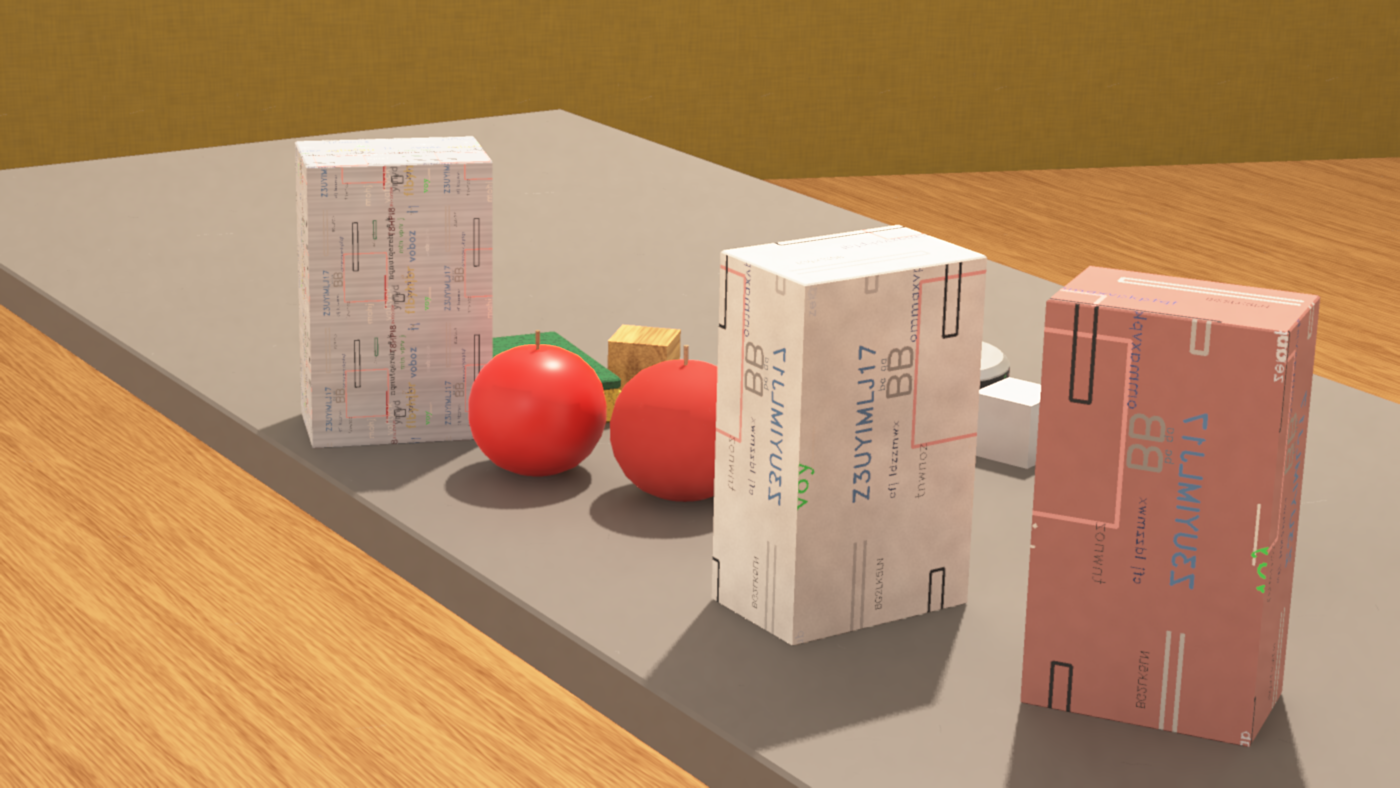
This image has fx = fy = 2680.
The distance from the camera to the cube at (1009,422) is 1.44 m.
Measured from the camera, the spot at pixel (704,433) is 1.34 m away.
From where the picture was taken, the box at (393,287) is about 1.42 m away.
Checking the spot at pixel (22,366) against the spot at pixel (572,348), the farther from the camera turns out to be the spot at pixel (22,366).
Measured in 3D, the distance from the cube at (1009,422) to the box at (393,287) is 0.34 m.
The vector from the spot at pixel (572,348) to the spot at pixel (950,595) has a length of 0.37 m.
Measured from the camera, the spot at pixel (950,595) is 1.24 m away.
